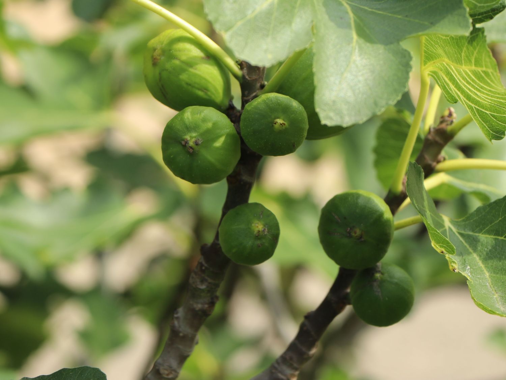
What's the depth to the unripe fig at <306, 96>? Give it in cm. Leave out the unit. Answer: 34.9
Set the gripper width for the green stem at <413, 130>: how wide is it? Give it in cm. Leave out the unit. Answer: 0.3
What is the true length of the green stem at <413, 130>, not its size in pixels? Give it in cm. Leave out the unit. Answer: 7.0
